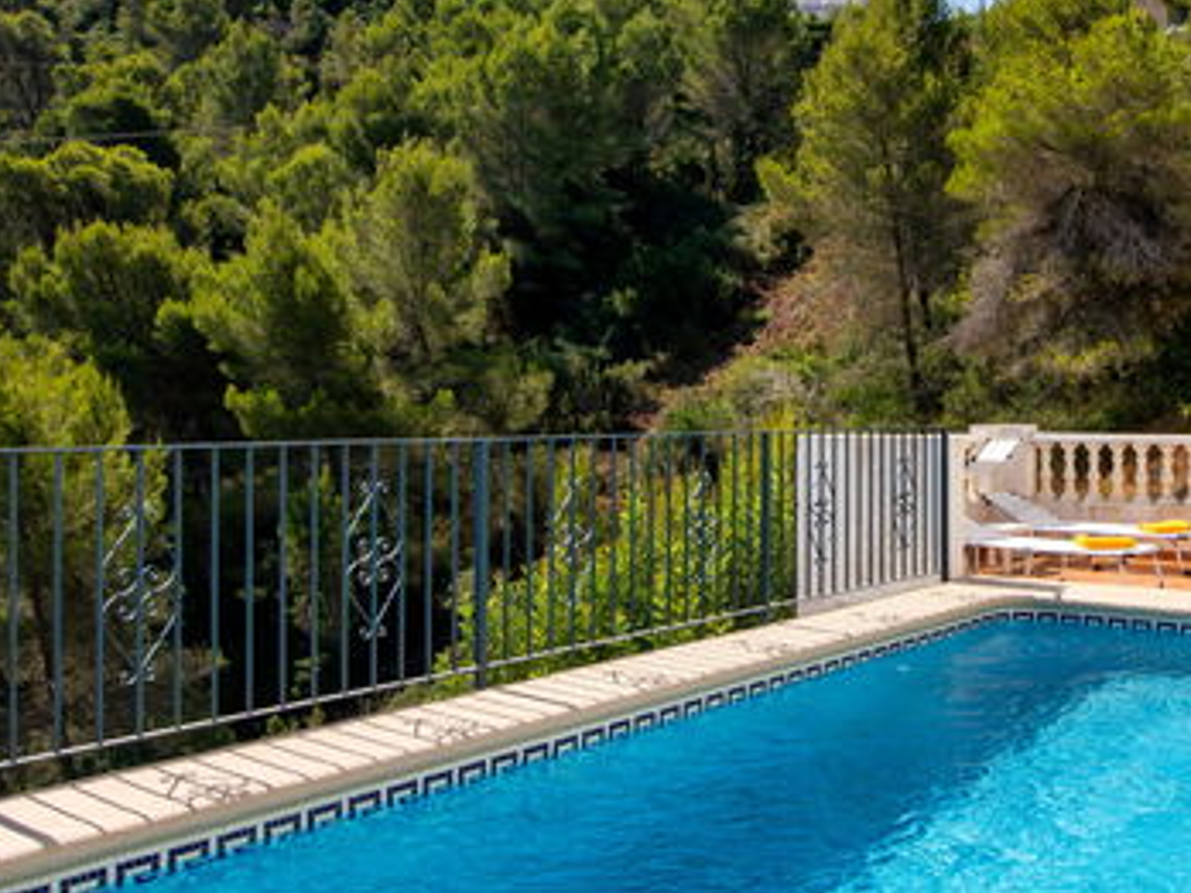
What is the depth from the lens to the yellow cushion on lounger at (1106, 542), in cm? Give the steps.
Opposite edges: (1073, 540), (1138, 541)
Physical size across the view ≈ 42.0 cm
Size in the image = √((1138 - 1073)² + (541 - 540)²) = 65 px
Focal length ≈ 1290 px
Distance from the camera = focal length × physical size / size in the image = 1290 × 42.0 / 65 = 833.5 cm
